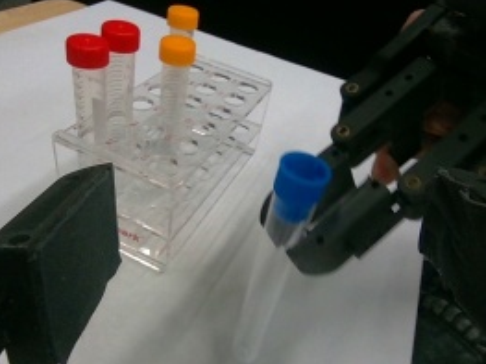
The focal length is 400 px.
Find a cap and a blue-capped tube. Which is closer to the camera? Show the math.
Cap: pixel (87, 48), depth ~ 19.5 cm
Blue-capped tube: pixel (302, 180), depth ~ 12.3 cm
Depths: 12.3 < 19.5
Answer: blue-capped tube
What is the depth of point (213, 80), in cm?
31.3
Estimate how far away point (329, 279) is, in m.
0.27
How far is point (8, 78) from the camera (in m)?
0.40
